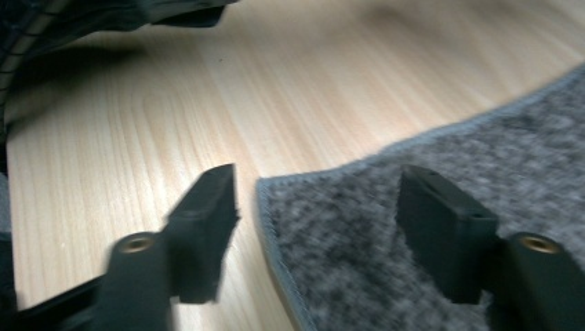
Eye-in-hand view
* **point (378, 228) camera distance:** 128 millimeters
* **estimated depth of the cloth at (385, 262):** 122 millimeters
* **distance camera to point (76, 53):** 179 millimeters
* **camera-to-point (482, 261) distance:** 69 millimeters
* **point (482, 261) to the cloth at (385, 262) straight line:** 56 millimeters
